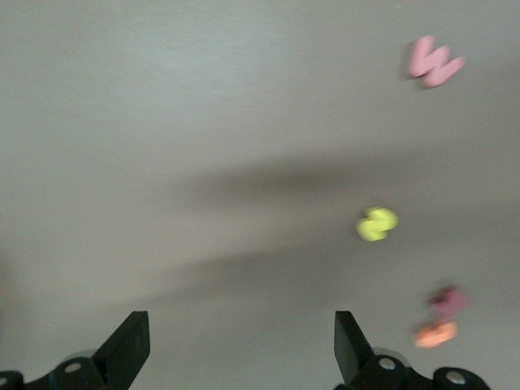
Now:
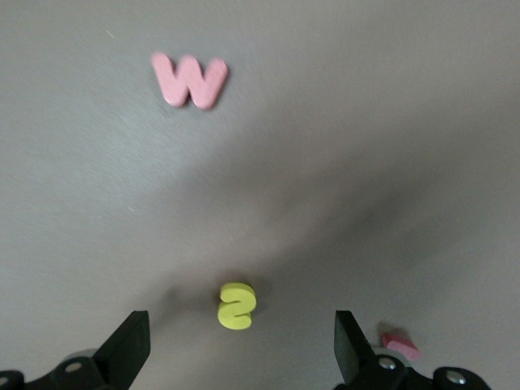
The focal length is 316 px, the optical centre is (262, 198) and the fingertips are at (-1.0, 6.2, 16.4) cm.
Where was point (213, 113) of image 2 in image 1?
[430, 91]
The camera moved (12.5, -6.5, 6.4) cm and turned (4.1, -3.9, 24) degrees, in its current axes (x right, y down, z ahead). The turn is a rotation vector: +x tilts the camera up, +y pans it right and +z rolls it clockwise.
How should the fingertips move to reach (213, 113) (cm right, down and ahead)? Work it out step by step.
In image 1: (430, 91)
Lens distortion: small
With the camera's turn undone = (430, 91) rotated by (-4.1, 3.9, -24) degrees = (398, 49)
Shift in x = 398 − 213 = 185 px
Pixels from centre = 398 − 262 = 136 px
Depth = (focal length × move right − pixels from centre × move ahead) / shift = (316 × 12.5 − 136 × 6.4) / 185 = (3950 − 870.4) / 185 = 3079.6 / 185 = 16.6 cm
Right of the camera = (x − centre x) × depth / focal length = (213 − 262) × 16.6 / 316 = -2.6 cm
Down from the camera = (y − centre y) × depth / focal length = (113 − 198) × 16.6 / 316 = -4.5 cm
From the fingertips = (right, down, depth) − fingertips = (-2.6, -4.5, 16.6) − (-1.0, 6.2, 16.4) = (-1.6, -10.7, 0.2) cm
Between the fingers? no
